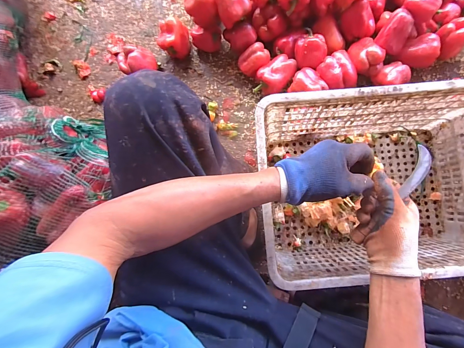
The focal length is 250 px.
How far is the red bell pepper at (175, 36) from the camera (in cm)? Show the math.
Opposite edges: (173, 17), (173, 59)
Actual span: about 12.3 cm
Apparent span = 59 - 17 = 42 px
Depth = focal length * actual span / apparent span = 250 * 12.3 / 42 = 73.2 cm
